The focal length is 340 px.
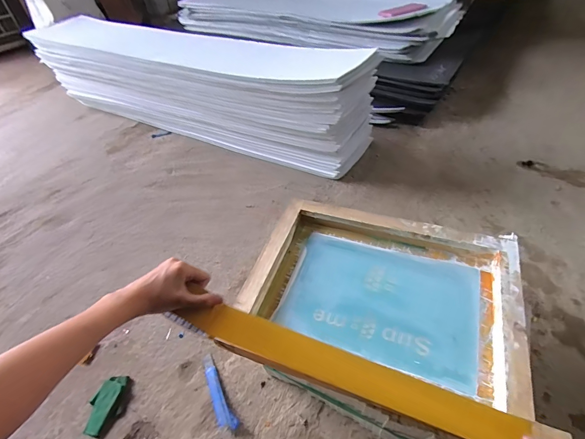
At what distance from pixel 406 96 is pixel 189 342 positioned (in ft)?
3.63

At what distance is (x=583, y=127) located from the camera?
4.027 ft

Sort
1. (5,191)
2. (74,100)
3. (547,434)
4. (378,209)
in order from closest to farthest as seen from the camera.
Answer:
(547,434) < (378,209) < (5,191) < (74,100)

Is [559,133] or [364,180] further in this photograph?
[559,133]

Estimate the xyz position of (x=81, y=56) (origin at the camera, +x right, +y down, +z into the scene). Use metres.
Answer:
(-0.821, -0.634, 1.307)

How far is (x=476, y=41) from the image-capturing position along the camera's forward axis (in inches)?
62.67

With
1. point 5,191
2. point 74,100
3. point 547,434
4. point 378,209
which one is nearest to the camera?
point 547,434

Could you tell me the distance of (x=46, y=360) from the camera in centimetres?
29.9

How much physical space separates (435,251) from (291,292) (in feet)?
1.01

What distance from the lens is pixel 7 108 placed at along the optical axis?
155.1cm

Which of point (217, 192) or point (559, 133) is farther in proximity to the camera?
point (559, 133)

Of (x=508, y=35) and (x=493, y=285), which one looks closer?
(x=493, y=285)

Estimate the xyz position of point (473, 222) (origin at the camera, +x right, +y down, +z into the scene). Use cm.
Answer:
(49.9, 0.9, 94.1)

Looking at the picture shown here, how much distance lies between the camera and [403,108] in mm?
1269

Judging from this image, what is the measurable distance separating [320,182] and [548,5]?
1.90m

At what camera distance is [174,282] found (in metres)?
0.42

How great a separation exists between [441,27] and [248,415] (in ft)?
5.13

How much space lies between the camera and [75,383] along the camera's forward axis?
0.70 metres

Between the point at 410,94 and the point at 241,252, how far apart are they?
871mm

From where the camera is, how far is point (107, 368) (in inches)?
28.07

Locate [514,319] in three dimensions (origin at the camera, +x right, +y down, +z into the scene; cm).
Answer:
(35.9, 16.2, 55.1)

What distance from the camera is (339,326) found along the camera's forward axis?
1.977 ft

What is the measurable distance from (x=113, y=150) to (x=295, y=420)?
114.0 centimetres
